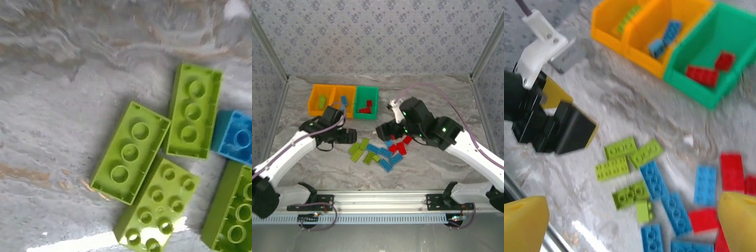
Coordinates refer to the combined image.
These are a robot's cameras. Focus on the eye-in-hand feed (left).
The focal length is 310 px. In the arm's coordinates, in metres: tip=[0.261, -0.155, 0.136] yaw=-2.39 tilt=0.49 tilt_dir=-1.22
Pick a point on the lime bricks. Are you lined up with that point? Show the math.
Lime bricks: at (130, 152)
Where the gripper would land: (86, 163)
Offset right in the image ≈ 0.029 m
Offset up in the image ≈ 0.007 m
Image right, in the arm's axes = (cos(yaw), sin(yaw)) = (cos(-2.39), sin(-2.39)) = (-0.731, -0.683)
Image up, in the arm's axes = (-sin(yaw), cos(yaw)) = (0.683, -0.731)
Move = offset right · image right + offset up · image up = 0.029 · (-0.731, -0.683) + 0.007 · (0.683, -0.731) = (-0.016, -0.025) m
Target = tip + move = (0.261, -0.155) + (-0.016, -0.025) = (0.245, -0.180) m
Distance to move = √((-0.016)² + (-0.025)²) = 0.030 m
Lined up (within 0.02 m)? 0.030 ≥ 0.02, so no
